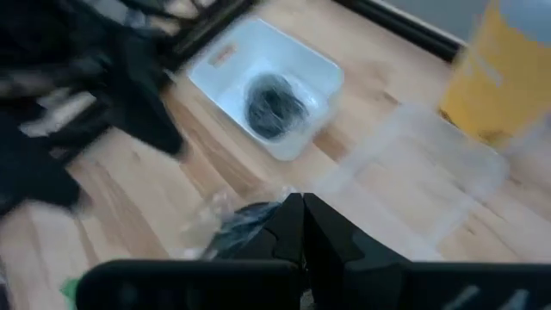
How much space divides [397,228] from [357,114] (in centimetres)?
16.9

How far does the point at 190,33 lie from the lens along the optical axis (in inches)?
21.47

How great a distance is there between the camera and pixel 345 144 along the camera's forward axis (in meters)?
0.395

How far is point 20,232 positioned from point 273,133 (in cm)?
46.9

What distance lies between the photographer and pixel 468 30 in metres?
0.414

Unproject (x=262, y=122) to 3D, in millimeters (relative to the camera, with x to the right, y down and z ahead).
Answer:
(-19, -51, 415)

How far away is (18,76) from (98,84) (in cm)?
4.4

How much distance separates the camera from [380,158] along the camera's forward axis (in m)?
0.376

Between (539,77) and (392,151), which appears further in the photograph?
(392,151)

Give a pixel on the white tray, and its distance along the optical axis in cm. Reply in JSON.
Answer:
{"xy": [318, 64], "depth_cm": 37.7}

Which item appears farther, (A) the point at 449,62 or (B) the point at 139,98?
(A) the point at 449,62

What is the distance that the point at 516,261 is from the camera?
29.9cm

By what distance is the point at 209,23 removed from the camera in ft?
1.783

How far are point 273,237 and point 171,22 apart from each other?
617 millimetres

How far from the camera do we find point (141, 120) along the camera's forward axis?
0.546 ft

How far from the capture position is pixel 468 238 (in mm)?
317

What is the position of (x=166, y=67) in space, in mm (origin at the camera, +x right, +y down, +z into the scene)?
(-204, -168, 522)

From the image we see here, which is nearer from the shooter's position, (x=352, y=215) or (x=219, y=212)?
(x=352, y=215)
